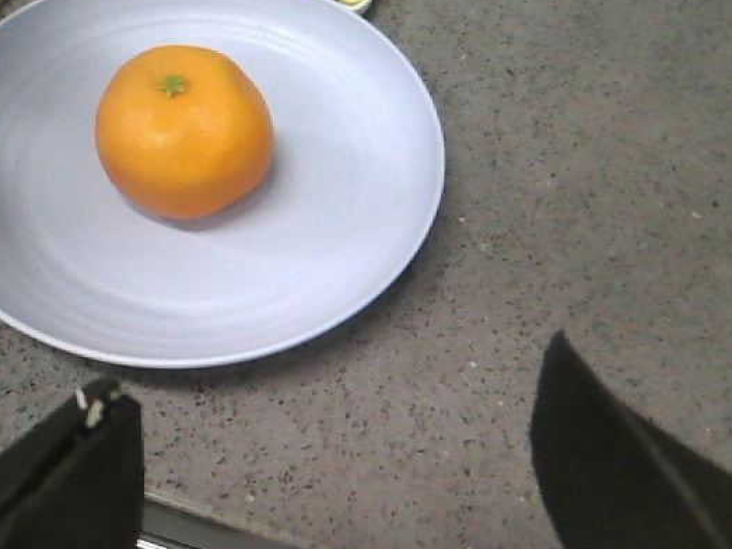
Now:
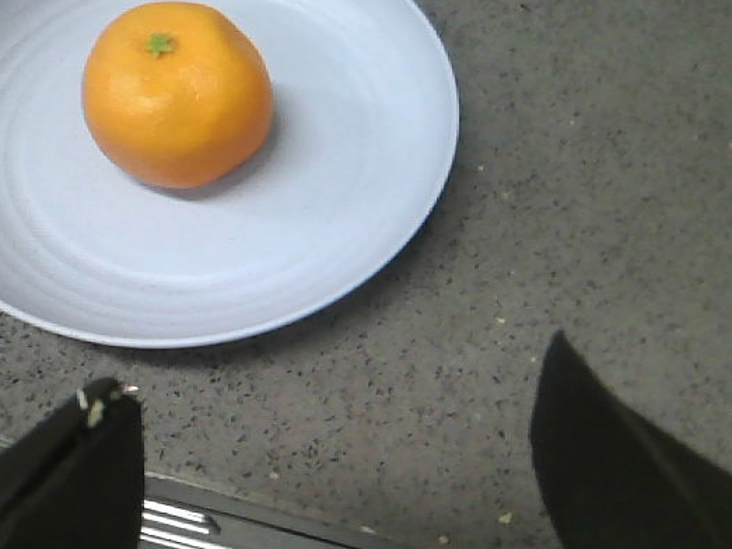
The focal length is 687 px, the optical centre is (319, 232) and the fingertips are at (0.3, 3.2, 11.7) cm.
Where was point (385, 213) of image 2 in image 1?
[371, 255]
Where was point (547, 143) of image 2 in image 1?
[525, 201]
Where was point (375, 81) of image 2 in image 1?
[369, 131]
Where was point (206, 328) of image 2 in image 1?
[195, 352]
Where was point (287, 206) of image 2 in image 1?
[280, 242]
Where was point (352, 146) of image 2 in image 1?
[344, 190]
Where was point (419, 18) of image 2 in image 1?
[412, 76]
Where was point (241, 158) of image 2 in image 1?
[240, 195]
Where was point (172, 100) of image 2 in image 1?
[182, 136]
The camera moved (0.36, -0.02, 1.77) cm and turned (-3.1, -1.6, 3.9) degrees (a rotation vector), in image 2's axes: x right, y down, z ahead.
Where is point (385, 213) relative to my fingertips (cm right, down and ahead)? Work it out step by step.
Same point in image 1: (371, 255)
Lens distortion: small
With the camera's turn undone = (371, 255) rotated by (3.1, 1.6, -3.9) degrees = (391, 214)
Parallax in x = 391 - 385 = 6 px, too small to triangulate
Depth: about 28.0 cm
Right of the camera = (x - centre x) * depth / focal length = (385 - 319) * 28.0 / 687 = 2.7 cm
Down from the camera = (y - centre y) * depth / focal length = (213 - 232) * 28.0 / 687 = -0.8 cm
Offset = (right, down, depth) - fingertips = (2.7, -0.8, 28.0) - (0.3, 3.2, 11.7) = (2.4, -4.0, 16.3) cm
Between the fingers? no
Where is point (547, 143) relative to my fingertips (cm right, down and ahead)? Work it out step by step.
Same point in image 1: (525, 201)
Lens distortion: small
With the camera's turn undone = (525, 201) rotated by (3.1, 1.6, -3.9) degrees = (543, 148)
Parallax in y = 148 - 143 = 5 px, too small to triangulate
Depth: about 31.8 cm
Right of the camera = (x - centre x) * depth / focal length = (547 - 319) * 31.8 / 687 = 10.6 cm
Down from the camera = (y - centre y) * depth / focal length = (143 - 232) * 31.8 / 687 = -4.1 cm
Offset = (right, down, depth) - fingertips = (10.6, -4.1, 31.8) - (0.3, 3.2, 11.7) = (10.3, -7.3, 20.1) cm
Between the fingers? no
